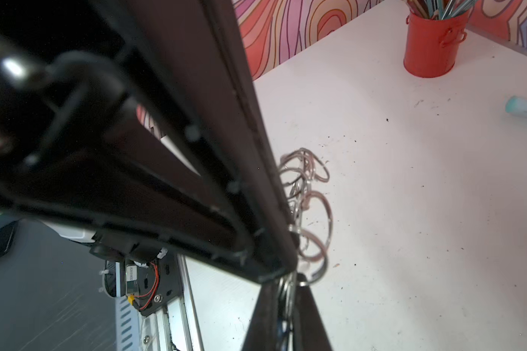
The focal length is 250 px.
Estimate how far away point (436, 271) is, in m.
0.328
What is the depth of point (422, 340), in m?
0.295
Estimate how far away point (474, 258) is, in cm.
32.4
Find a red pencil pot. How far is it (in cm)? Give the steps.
Pixel: (436, 37)
Edge pixels: (433, 77), (437, 20)
Size in the image = sqrt((437 - 433)**2 + (77 - 20)**2) = 57 px
Actual size ~ 10.6 cm
Depth = focal length * actual size / size in the image = 250 * 10.6 / 57 = 46.5 cm
